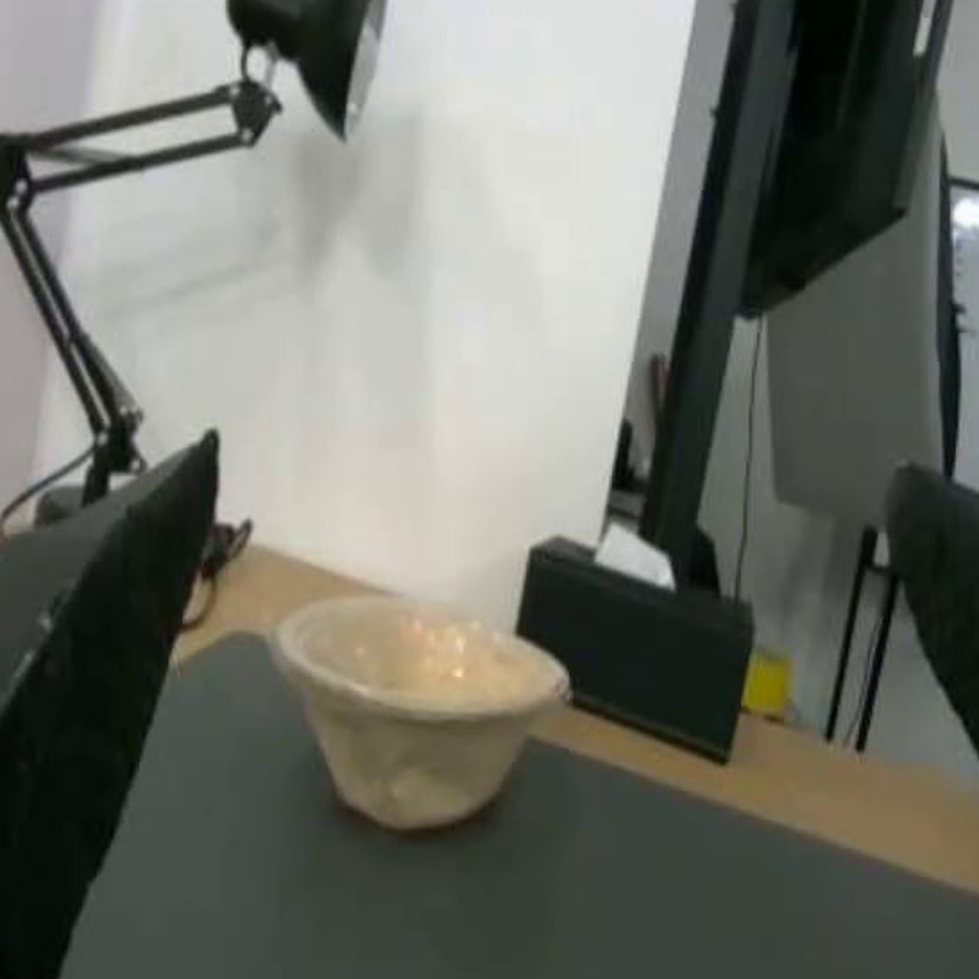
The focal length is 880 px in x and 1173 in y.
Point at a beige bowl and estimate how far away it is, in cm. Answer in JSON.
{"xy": [408, 747], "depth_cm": 45.4}
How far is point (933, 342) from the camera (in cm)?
175.2
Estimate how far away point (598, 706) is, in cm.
75.9
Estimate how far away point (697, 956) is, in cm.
45.3
